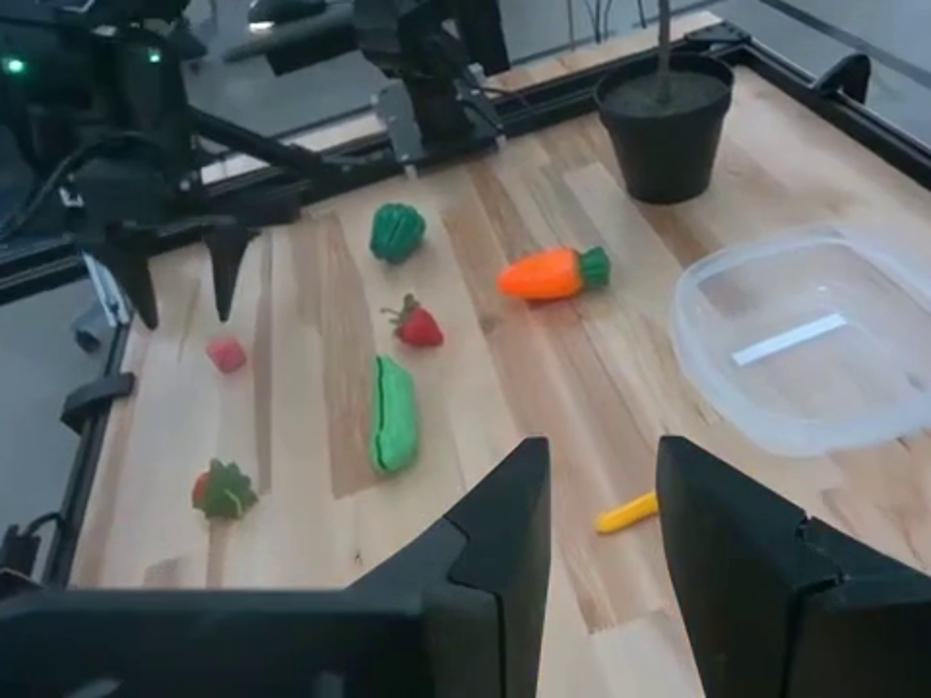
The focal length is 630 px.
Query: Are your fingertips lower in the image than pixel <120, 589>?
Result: no
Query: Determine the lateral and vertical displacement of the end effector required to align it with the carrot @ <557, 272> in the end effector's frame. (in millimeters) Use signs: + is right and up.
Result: -1, -61
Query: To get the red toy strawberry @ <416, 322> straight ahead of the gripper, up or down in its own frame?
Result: down
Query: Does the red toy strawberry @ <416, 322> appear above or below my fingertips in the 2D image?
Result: above
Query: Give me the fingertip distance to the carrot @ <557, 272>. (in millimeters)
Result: 404
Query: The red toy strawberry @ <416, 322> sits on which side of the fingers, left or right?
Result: left
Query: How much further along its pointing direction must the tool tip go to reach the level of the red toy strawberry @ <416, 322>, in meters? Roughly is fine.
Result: 0.38
